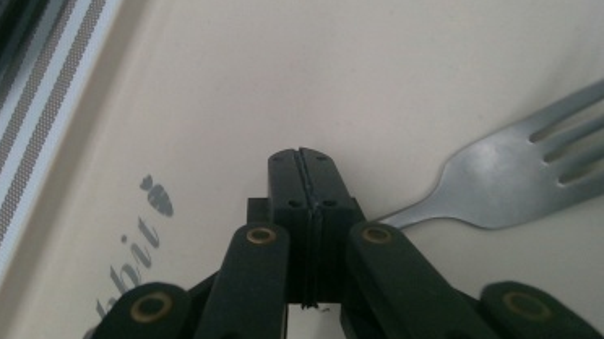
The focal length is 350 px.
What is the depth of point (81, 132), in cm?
14.9
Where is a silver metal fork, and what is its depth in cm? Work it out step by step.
Pixel: (518, 169)
Edges: (485, 136), (528, 222)
Span in pixels = √((528 - 485)² + (222 - 136)²) = 96 px
Actual span ≈ 2.4 cm
Depth = focal length · actual span / span in pixels = 350 · 2.4 / 96 = 8.8 cm
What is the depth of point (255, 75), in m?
0.13
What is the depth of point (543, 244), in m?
0.09
